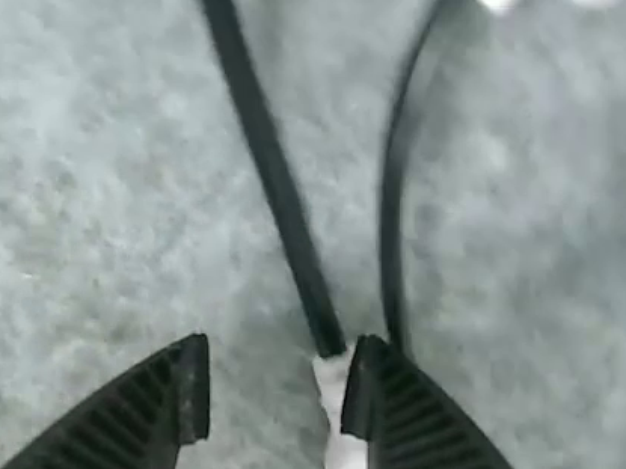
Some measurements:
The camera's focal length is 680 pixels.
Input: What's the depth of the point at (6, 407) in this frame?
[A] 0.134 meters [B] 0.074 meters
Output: A
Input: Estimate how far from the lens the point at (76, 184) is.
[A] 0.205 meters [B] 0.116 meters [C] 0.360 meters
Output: B
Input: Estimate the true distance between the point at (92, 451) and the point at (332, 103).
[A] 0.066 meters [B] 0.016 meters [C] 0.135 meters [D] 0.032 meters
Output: A
